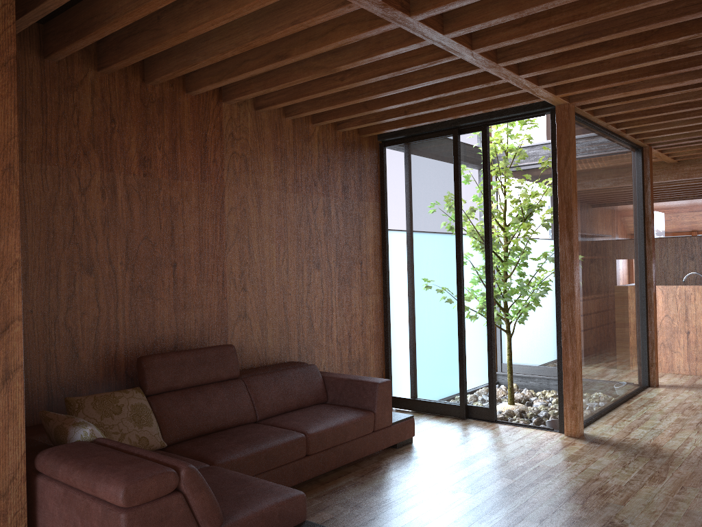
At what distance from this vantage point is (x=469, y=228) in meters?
4.76

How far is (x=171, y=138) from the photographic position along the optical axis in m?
3.63

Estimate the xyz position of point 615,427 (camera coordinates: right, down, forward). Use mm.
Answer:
(1852, 1162, 4414)

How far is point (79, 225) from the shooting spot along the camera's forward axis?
125 inches

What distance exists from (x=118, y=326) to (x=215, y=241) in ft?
2.71

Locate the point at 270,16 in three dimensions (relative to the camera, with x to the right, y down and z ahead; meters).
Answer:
(-0.42, -1.16, 2.83)

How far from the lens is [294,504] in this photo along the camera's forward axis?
7.87ft

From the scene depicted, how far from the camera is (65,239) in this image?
3126 mm

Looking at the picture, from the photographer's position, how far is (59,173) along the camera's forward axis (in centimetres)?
311

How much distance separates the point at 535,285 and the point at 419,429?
2.04m

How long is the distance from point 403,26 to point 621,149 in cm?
335

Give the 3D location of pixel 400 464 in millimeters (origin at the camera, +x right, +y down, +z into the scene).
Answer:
(241, 1201, 3691)

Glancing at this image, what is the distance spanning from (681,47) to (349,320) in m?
2.90

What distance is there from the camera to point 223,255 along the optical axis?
12.8 feet

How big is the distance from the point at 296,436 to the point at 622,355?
10.8 ft

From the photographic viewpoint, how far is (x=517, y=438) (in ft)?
13.8

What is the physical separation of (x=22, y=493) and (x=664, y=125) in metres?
5.09

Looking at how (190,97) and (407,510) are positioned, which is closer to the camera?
(407,510)

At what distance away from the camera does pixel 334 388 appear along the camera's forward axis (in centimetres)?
406

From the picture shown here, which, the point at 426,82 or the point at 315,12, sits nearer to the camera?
the point at 315,12

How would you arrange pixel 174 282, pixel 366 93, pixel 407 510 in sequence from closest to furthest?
1. pixel 407 510
2. pixel 174 282
3. pixel 366 93

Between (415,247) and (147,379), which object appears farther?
(415,247)

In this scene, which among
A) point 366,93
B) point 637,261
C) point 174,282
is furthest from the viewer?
point 637,261
